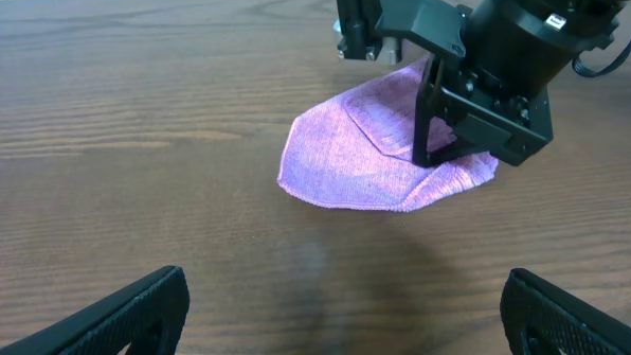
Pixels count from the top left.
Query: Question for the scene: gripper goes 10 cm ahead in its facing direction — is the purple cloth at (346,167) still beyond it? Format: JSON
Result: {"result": true}
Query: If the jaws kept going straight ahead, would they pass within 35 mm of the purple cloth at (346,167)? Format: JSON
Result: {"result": false}
